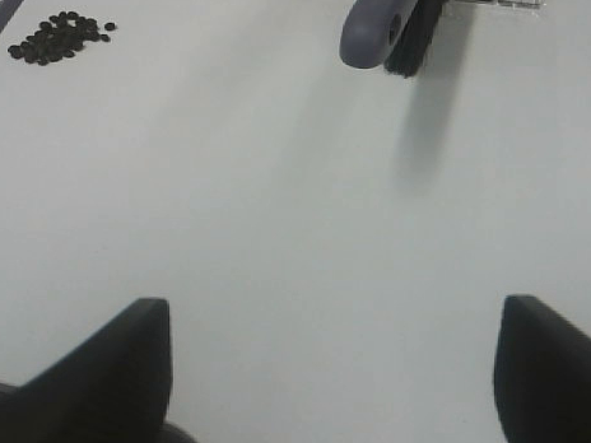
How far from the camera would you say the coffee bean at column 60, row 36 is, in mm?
535 millimetres
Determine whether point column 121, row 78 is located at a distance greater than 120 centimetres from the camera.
Nope
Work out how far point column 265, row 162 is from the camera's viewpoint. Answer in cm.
44.9 centimetres
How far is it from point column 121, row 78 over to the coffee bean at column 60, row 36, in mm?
77 millimetres
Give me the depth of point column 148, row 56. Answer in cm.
52.0 centimetres
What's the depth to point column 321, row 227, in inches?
16.3 inches
